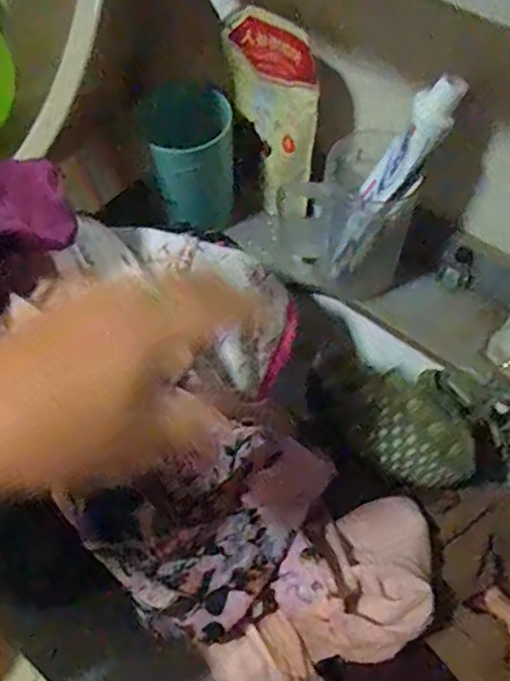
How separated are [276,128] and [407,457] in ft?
0.993

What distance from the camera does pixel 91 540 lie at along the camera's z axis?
0.343 m

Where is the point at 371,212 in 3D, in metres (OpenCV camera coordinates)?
(0.090, -0.099, 0.471)

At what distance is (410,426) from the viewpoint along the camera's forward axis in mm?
427

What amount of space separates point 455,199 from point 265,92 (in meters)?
0.185

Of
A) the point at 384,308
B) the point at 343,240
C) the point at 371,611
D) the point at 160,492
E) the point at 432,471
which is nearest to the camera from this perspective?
the point at 160,492

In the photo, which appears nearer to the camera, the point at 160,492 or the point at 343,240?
the point at 160,492

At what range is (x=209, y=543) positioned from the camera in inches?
14.40

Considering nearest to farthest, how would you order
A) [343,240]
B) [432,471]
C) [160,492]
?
1. [160,492]
2. [432,471]
3. [343,240]

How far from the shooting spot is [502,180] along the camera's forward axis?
0.490 m

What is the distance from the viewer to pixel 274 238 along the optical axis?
58.8cm

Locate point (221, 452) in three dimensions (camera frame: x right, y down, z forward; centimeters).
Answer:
(-2.0, 6.5, 35.3)

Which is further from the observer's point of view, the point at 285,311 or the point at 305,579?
the point at 285,311

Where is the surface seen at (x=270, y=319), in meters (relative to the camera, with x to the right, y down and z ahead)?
(0.012, -0.016, 0.451)

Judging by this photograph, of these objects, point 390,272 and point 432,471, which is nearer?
point 432,471

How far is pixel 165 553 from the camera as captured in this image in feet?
1.165

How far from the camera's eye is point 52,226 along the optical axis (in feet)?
1.184

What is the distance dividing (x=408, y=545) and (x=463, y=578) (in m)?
0.051

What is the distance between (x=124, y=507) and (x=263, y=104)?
36.3 centimetres

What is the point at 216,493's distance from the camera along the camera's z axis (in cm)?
35.5

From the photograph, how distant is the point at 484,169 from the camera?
486 millimetres

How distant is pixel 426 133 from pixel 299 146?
0.139 meters

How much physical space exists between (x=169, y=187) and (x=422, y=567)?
0.364m
